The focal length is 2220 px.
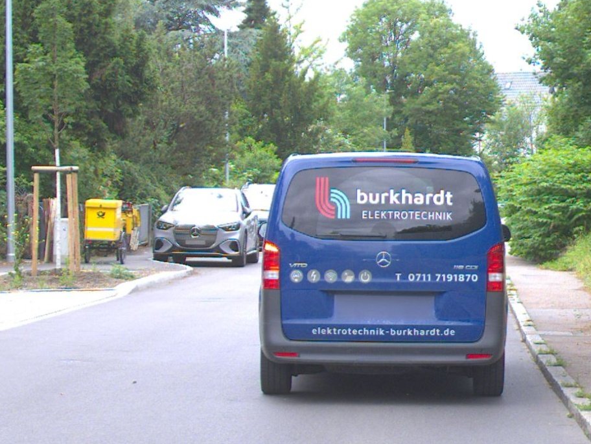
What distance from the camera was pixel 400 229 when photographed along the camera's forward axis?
15760 mm

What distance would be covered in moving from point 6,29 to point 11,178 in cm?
414

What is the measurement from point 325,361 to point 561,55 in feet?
151

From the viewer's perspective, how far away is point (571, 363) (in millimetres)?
18944

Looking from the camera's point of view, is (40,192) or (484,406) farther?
(40,192)

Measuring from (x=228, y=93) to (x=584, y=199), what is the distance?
1857 centimetres

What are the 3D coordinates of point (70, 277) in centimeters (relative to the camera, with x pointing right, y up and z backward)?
(-361, -88, -3583)

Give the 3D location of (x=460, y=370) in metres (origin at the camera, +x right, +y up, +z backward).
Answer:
(1.18, -1.05, -15.82)

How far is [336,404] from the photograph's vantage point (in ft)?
54.3

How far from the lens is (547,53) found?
60982mm

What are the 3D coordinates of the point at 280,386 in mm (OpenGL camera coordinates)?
(-106, -1212, -16535)

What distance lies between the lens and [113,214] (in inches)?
1712

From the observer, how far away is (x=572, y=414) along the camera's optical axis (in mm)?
15810

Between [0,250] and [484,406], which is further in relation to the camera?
[0,250]

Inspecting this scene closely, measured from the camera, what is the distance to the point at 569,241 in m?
47.3

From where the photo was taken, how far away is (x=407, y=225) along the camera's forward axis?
1580 centimetres

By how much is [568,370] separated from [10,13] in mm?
29495

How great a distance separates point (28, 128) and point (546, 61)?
22.1 m

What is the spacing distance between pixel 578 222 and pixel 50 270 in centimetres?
1434

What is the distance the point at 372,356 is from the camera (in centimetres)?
1573
